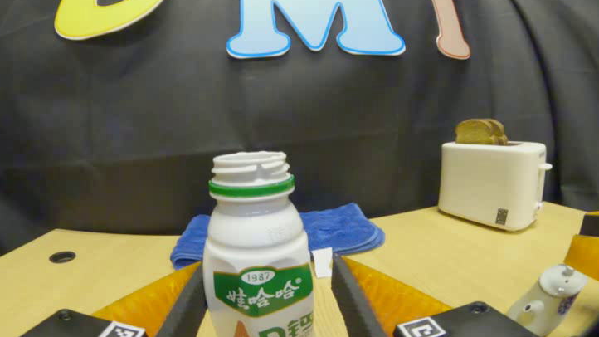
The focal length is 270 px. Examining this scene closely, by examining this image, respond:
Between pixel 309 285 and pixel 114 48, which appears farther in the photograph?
pixel 114 48

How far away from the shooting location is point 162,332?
73 millimetres

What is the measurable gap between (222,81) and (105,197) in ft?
1.200

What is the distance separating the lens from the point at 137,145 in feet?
1.430

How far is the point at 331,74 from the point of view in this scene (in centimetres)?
47.2

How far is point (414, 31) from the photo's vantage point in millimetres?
490

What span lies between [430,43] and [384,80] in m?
0.187

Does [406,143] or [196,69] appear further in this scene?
[406,143]

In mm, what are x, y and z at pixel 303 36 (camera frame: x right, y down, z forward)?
(14, -283, 448)

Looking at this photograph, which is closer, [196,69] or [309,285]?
[309,285]

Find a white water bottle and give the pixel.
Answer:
(259, 280)

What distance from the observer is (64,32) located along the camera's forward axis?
13.86 inches

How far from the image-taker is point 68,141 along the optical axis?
408mm

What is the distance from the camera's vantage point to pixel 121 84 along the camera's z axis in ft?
1.353

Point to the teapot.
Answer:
(543, 296)

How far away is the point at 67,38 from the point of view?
361mm

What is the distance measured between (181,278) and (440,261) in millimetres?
356

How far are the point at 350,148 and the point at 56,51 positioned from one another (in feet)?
2.384

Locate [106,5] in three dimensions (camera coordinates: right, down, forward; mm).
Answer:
(-422, -417, 365)
